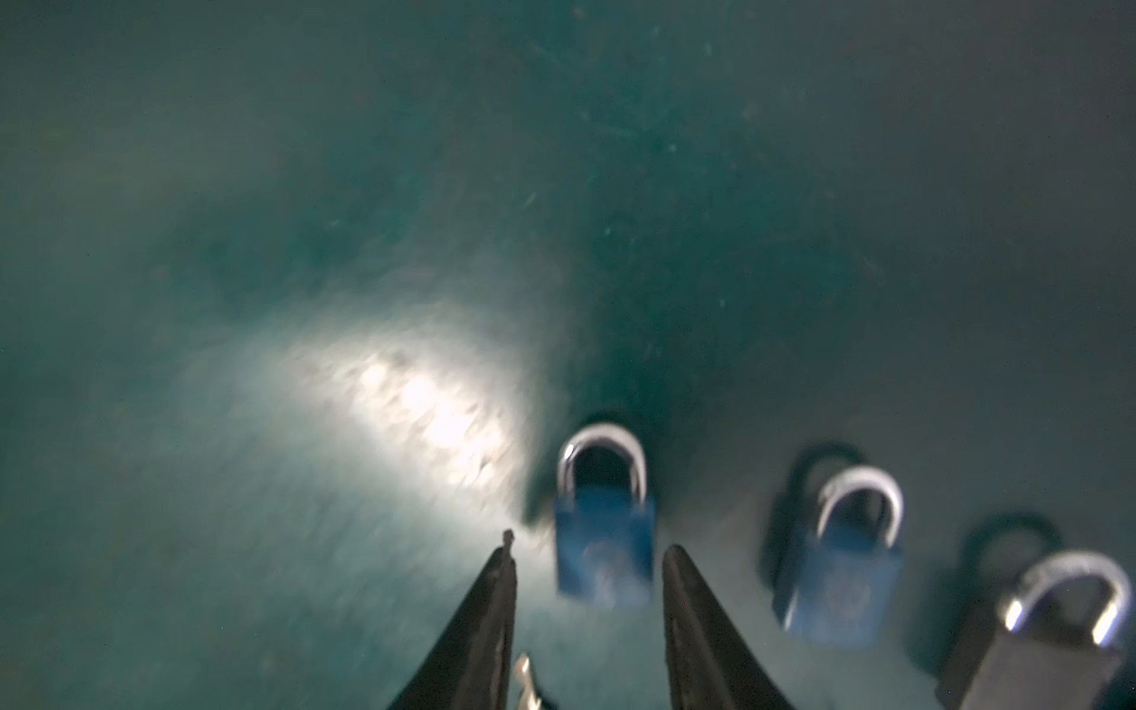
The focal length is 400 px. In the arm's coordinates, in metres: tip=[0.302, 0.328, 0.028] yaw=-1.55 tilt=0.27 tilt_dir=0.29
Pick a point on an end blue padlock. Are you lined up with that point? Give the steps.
End blue padlock: at (602, 548)
Where the gripper would land: (584, 570)
Offset right in the image ≈ 0.004 m
Offset up in the image ≈ 0.006 m
Image right, in the arm's axes = (cos(yaw), sin(yaw)) = (cos(-1.55), sin(-1.55)) = (0.021, -1.000)
Image up, in the arm's axes = (-sin(yaw), cos(yaw)) = (1.000, 0.021)
Move = offset right × image right + offset up × image up = 0.004 × (0.021, -1.000) + 0.006 × (1.000, 0.021) = (0.006, -0.004) m
New position = tip + move = (0.302, 0.328) + (0.006, -0.004) = (0.308, 0.324) m
Distance to move = √(0.006² + (-0.004)²) = 0.007 m
Lined up (within 0.02 m)? 0.007 < 0.02, so yes
